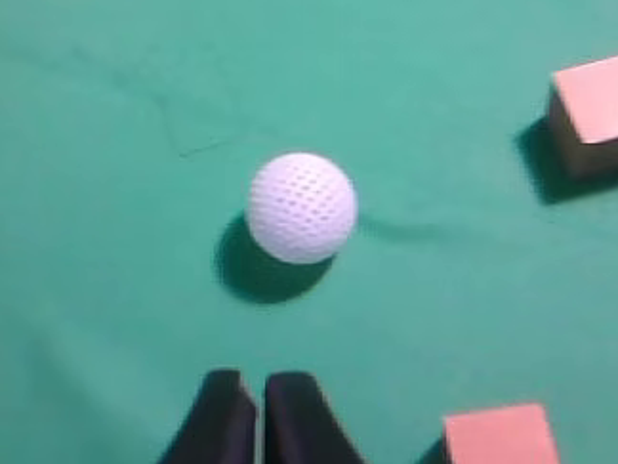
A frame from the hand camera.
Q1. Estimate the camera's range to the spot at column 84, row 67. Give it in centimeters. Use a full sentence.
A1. From where the picture was taken, the spot at column 84, row 67 is about 40.5 centimeters away.

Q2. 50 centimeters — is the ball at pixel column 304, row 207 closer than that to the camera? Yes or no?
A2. Yes

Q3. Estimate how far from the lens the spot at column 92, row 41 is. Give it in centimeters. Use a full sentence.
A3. The distance from the camera to the spot at column 92, row 41 is 41.0 centimeters.

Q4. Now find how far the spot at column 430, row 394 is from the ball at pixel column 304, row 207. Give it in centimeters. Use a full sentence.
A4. As the crow flies, the ball at pixel column 304, row 207 to the spot at column 430, row 394 is 8.1 centimeters.

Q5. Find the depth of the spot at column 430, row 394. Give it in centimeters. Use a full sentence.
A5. The distance between the lens and the spot at column 430, row 394 is 34.2 centimeters.

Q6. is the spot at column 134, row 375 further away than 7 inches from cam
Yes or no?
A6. Yes

